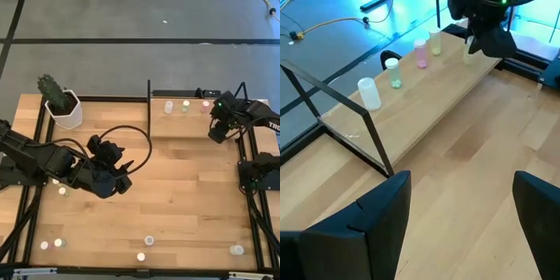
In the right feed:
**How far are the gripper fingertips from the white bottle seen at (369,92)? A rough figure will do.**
41 cm

